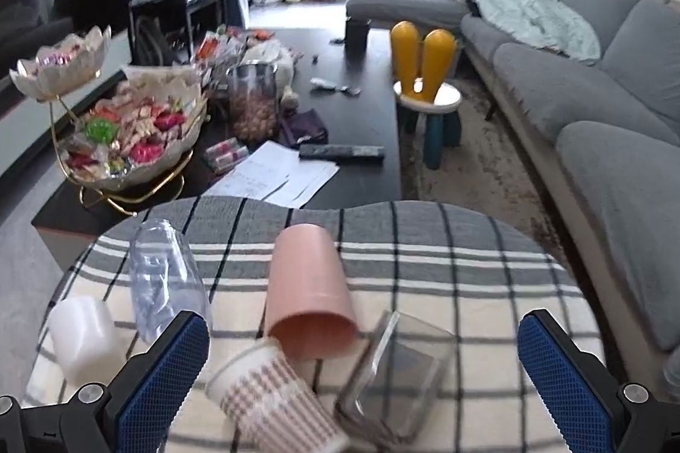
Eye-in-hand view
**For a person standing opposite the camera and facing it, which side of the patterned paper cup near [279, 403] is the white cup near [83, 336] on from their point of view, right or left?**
Right.

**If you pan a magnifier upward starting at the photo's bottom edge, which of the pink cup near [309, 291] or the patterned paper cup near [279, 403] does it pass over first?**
The patterned paper cup.

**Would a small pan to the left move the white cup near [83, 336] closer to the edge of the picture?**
No.

